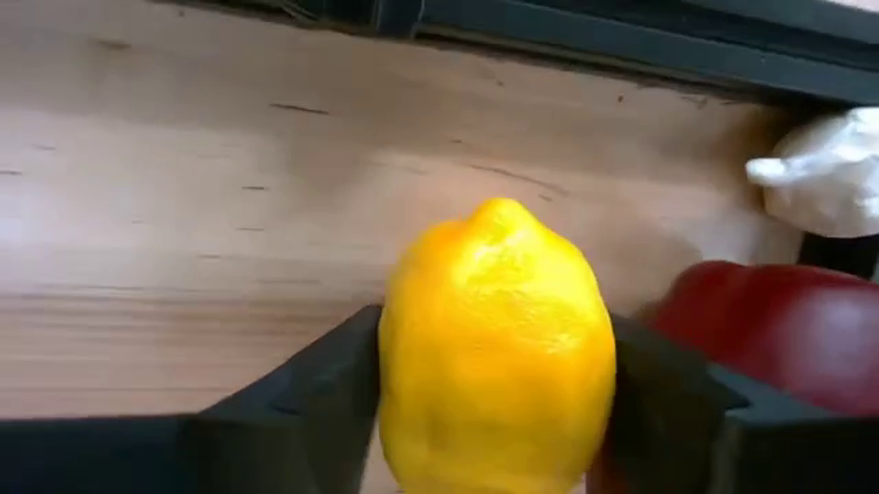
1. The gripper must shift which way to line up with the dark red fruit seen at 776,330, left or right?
right
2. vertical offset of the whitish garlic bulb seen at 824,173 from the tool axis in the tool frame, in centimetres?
It's 3.5 centimetres up.
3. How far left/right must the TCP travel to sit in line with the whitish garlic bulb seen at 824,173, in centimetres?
Should be 8.2 centimetres right.
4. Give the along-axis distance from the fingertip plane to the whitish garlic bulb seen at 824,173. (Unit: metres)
Still 0.014 metres.
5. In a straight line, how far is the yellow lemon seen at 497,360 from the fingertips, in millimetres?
Something like 37 millimetres.
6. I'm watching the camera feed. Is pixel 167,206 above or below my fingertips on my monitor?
Pixel 167,206 appears above the fingertips in the photo.
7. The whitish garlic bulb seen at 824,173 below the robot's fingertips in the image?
No.
